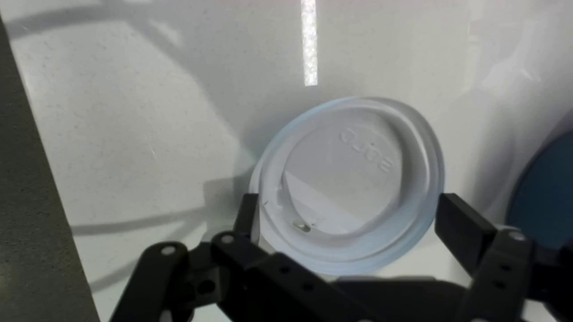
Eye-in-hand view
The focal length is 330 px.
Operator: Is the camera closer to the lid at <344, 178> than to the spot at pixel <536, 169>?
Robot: yes
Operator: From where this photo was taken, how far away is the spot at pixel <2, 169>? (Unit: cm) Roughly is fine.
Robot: approx. 86 cm
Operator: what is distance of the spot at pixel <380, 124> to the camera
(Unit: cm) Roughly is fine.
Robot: approx. 18 cm
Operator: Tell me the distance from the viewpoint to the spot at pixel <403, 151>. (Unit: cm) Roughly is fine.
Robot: approx. 18 cm
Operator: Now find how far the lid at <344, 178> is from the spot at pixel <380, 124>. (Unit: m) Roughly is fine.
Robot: approx. 0.04 m
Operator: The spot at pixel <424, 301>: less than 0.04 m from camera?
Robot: no
